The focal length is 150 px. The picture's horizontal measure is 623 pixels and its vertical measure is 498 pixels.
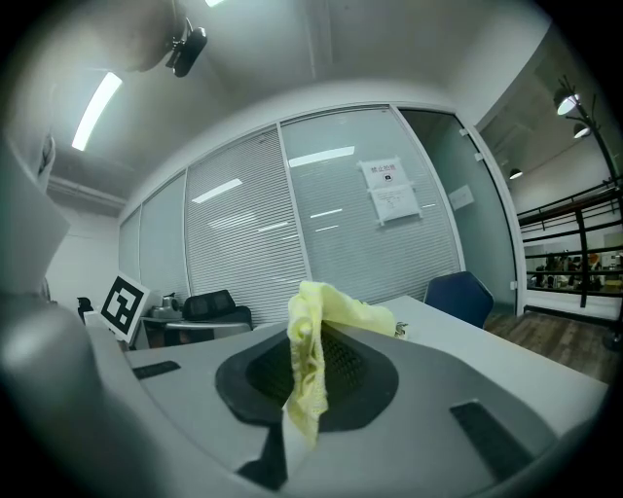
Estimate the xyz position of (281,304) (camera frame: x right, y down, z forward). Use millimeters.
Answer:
(-189, 397, 954)

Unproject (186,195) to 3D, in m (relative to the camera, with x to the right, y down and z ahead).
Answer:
(-1.271, -0.537, 1.206)

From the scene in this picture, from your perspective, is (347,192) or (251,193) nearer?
(347,192)

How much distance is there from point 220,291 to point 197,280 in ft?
1.271

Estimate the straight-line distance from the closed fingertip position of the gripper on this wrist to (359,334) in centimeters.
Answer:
4.6

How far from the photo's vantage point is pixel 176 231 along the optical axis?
3.852 feet

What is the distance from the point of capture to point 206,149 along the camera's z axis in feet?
3.999

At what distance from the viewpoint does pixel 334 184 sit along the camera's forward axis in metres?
0.999

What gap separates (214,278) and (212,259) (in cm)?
16.0

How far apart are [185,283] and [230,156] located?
127.2 centimetres

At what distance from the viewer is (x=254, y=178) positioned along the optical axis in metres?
1.096

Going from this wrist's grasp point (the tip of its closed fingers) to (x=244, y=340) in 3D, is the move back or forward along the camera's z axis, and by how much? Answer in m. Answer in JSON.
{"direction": "back", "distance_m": 0.036}

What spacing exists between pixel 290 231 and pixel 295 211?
0.141 m

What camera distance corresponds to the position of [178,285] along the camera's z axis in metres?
1.105

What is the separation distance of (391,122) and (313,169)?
904mm

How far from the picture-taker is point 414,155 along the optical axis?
92.9cm

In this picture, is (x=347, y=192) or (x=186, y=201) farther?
(x=186, y=201)

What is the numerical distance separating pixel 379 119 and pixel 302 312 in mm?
1643

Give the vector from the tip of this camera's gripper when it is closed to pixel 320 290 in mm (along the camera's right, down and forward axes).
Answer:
(15, -21, 0)

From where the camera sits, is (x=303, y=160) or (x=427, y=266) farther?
(x=303, y=160)

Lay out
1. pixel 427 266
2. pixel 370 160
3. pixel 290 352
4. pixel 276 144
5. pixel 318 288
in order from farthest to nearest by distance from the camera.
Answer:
pixel 276 144 > pixel 370 160 > pixel 427 266 > pixel 318 288 > pixel 290 352

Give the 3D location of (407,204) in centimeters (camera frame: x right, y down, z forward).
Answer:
(68.8, -29.7, 90.1)

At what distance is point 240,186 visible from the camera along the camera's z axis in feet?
3.631

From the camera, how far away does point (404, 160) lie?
3.073 feet

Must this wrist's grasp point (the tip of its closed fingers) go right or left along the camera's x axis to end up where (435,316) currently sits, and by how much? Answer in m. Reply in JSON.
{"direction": "right", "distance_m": 0.532}

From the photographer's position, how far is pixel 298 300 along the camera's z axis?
0.104 metres

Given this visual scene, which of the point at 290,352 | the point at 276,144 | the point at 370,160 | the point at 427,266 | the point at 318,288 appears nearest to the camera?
the point at 290,352
